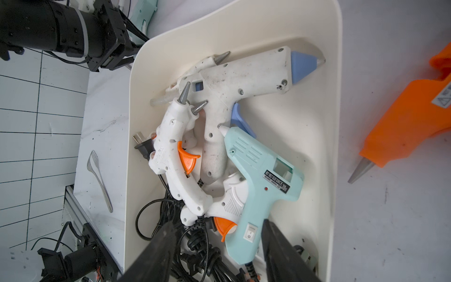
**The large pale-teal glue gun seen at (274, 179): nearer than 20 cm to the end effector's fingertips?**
yes

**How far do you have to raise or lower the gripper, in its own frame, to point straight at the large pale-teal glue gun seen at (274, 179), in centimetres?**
2 down

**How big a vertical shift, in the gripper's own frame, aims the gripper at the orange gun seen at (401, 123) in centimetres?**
4 up

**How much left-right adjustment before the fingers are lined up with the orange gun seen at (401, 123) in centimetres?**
15 right

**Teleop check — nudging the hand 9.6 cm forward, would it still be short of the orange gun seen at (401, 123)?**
no

